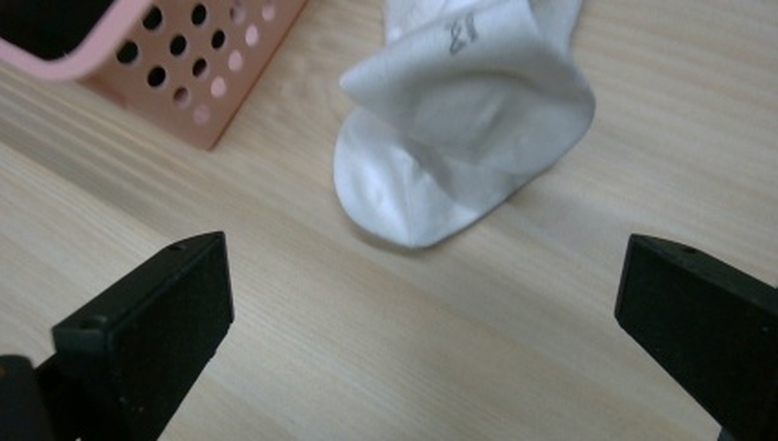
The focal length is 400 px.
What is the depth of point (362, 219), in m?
0.179
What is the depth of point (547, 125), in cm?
14.2
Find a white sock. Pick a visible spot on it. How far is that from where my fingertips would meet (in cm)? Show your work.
Where the fingertips would meet: pixel (419, 243), depth ≈ 11.2 cm
White sock: pixel (439, 171), depth ≈ 17.4 cm
Ahead = object depth − fingertip depth = 17.4 − 11.2 = 6.2 cm
Right of the fingertips ≈ 1.3 cm
Down from the fingertips ≈ -2.7 cm
Straight-line distance = √(ahead² + right² + down²) = √(6.2² + 1.3² + (-2.7)²) = 6.9 cm
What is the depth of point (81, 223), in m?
0.207
